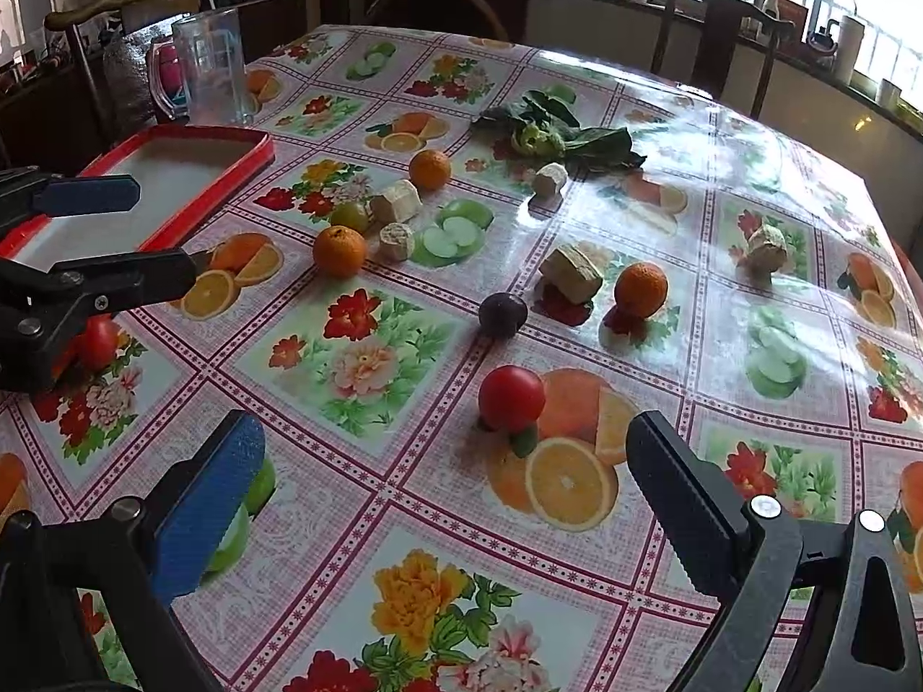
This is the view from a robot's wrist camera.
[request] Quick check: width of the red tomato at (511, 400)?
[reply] 3.1 centimetres
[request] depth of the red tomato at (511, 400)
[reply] 19.6 centimetres
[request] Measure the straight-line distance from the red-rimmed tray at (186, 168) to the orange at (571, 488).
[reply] 43.9 centimetres
